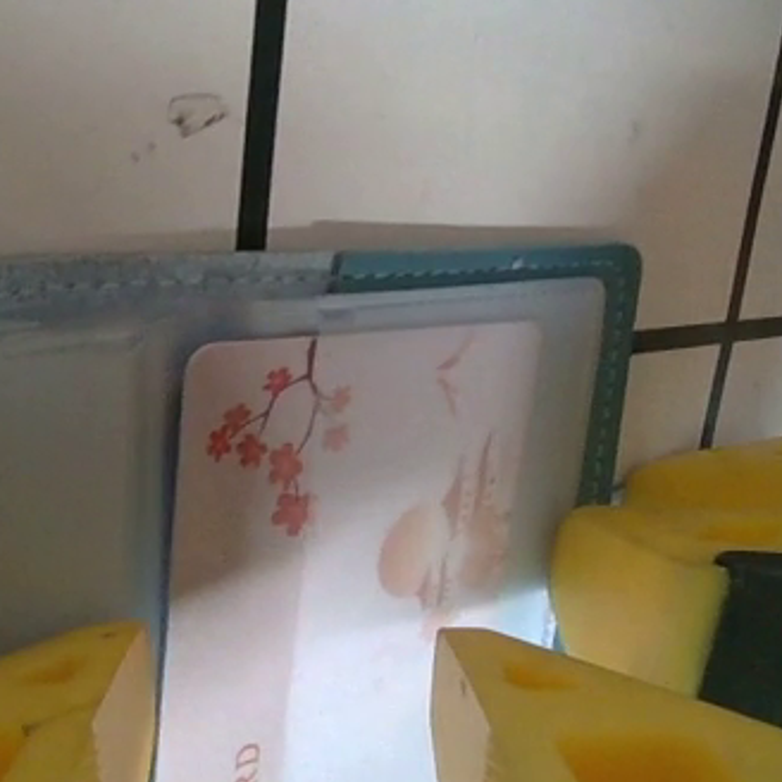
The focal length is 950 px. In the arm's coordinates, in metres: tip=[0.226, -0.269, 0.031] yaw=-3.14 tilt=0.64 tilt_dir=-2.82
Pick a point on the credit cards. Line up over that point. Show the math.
Credit cards: at (344, 537)
Going straight down, the gripper lands at: (194, 585)
Error right in the picture: about 0.022 m
Error up in the picture: about 0.000 m
Picture right, in the arm's axes = (cos(yaw), sin(yaw)) = (cos(-3.14), sin(-3.14)) = (-1.000, -0.002)
Picture up, in the arm's axes = (-sin(yaw), cos(yaw)) = (0.002, -1.000)
Move = error right * picture right + error up * picture up = 0.022 * (-1.000, -0.002) + 0.000 * (0.002, -1.000) = (-0.022, 0.000) m
Goal = tip + move = (0.226, -0.269) + (-0.022, 0.000) = (0.204, -0.269) m
Distance to move = sqrt((-0.022)^2 + 0.000^2) = 0.022 m
Lined up already (within 0.02 m)? 0.022 >= 0.02, so no
